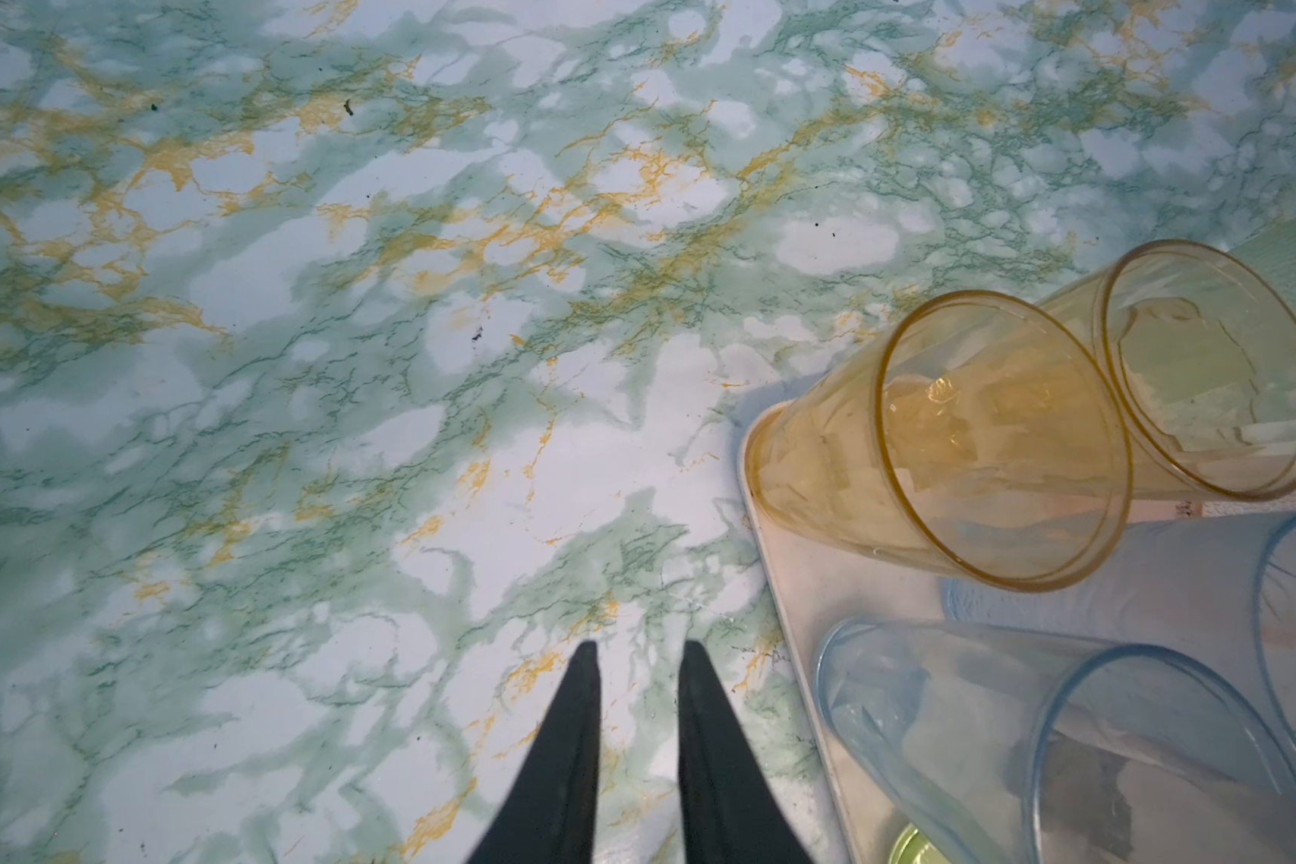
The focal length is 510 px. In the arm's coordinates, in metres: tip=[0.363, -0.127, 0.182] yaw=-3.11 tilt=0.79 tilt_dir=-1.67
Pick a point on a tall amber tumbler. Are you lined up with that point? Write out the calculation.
Tall amber tumbler: pixel (871, 470)
Spot straight below the gripper: (586, 595)
Gap right in the image ~ 0.074 m
Gap up in the image ~ 0.040 m
Image right, in the arm's axes = (cos(yaw), sin(yaw)) = (cos(-3.11), sin(-3.11)) = (-1.000, -0.032)
Image up, in the arm's axes = (-sin(yaw), cos(yaw)) = (0.032, -1.000)
Move = gap right * image right + gap up * image up = 0.074 * (-1.000, -0.032) + 0.040 * (0.032, -1.000) = (-0.073, -0.042) m
Goal = tip + move = (0.363, -0.127) + (-0.073, -0.042) = (0.290, -0.169) m
Length of the move = sqrt((-0.073)**2 + (-0.042)**2) = 0.084 m
Lined up (within 0.02 m)? 0.084 >= 0.02, so no
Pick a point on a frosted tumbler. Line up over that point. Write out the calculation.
Frosted tumbler: pixel (1012, 723)
Spot straight below the gripper: (586, 595)
Gap right in the image ~ 0.108 m
Gap up in the image ~ -0.023 m
Image right, in the arm's axes = (cos(yaw), sin(yaw)) = (cos(-3.11), sin(-3.11)) = (-1.000, -0.032)
Image up, in the arm's axes = (-sin(yaw), cos(yaw)) = (0.032, -1.000)
Move = gap right * image right + gap up * image up = 0.108 * (-1.000, -0.032) + (-0.023) * (0.032, -1.000) = (-0.109, 0.020) m
Goal = tip + move = (0.363, -0.127) + (-0.109, 0.020) = (0.254, -0.107) m
Length of the move = sqrt((-0.109)**2 + 0.020**2) = 0.111 m
Lined up to begin with (within 0.02 m)? 0.111 >= 0.02, so no
